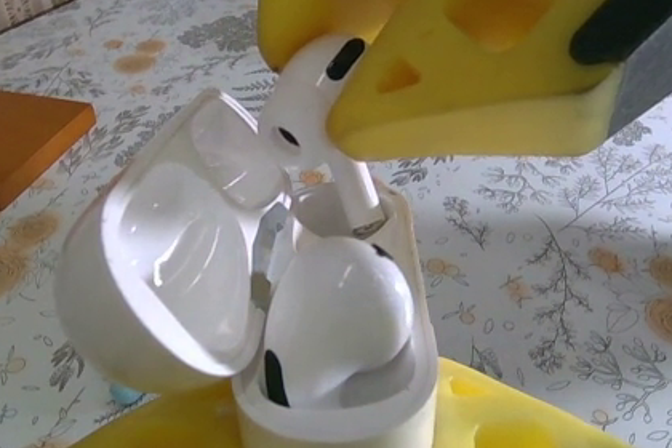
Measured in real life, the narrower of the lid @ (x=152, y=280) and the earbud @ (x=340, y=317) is the earbud.
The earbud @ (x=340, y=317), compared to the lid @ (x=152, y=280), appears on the right side in the image.
